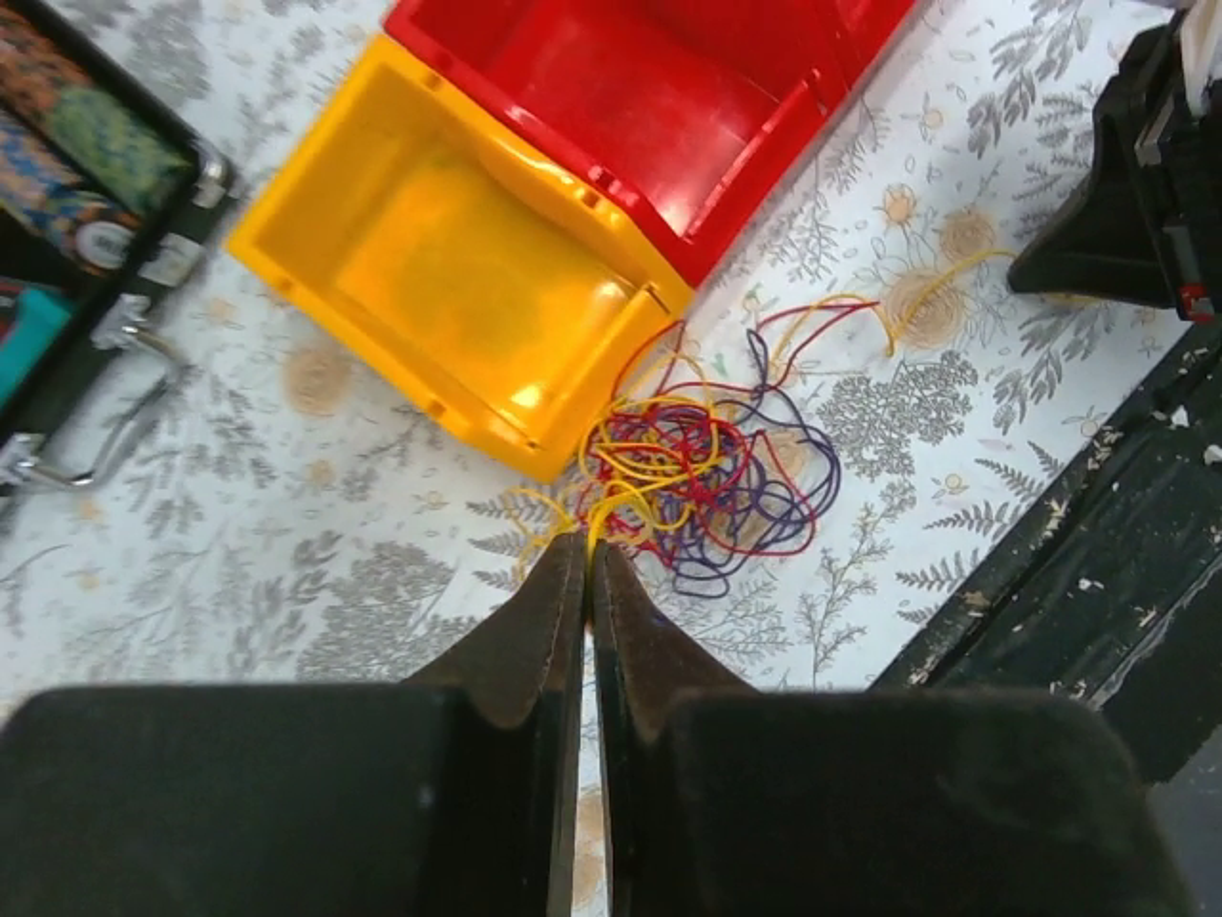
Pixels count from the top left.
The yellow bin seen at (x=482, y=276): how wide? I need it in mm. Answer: 117
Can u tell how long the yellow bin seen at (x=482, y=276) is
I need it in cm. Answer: 17.4
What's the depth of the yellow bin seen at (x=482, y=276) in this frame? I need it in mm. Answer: 401
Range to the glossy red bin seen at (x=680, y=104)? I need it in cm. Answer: 39.1
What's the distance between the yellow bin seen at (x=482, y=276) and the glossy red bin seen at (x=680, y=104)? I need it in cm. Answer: 13.8
